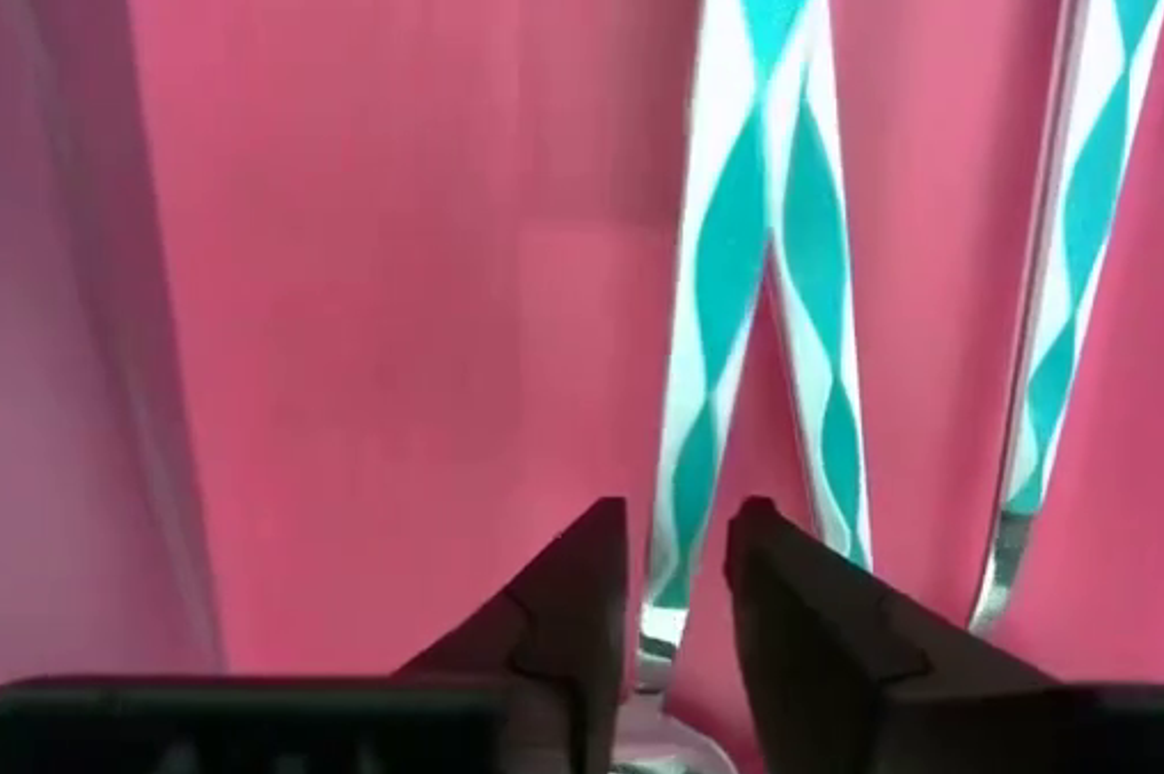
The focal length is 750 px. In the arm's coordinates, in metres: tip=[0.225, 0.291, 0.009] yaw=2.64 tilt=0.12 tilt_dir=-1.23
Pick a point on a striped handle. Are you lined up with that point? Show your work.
Striped handle: pixel (1094, 104)
Where the gripper would land: (678, 533)
Offset right in the image ≈ 0.053 m
Offset up in the image ≈ 0.060 m
Image right, in the arm's axes = (cos(yaw), sin(yaw)) = (cos(2.64), sin(2.64)) = (-0.877, 0.481)
Image up, in the arm's axes = (-sin(yaw), cos(yaw)) = (-0.481, -0.877)
Move = offset right × image right + offset up × image up = 0.053 × (-0.877, 0.481) + 0.060 × (-0.481, -0.877) = (-0.075, -0.027) m
Goal = tip + move = (0.225, 0.291) + (-0.075, -0.027) = (0.150, 0.264) m
Length of the move = √((-0.075)² + (-0.027)²) = 0.080 m
Lined up (within 0.02 m)? 0.080 ≥ 0.02, so no
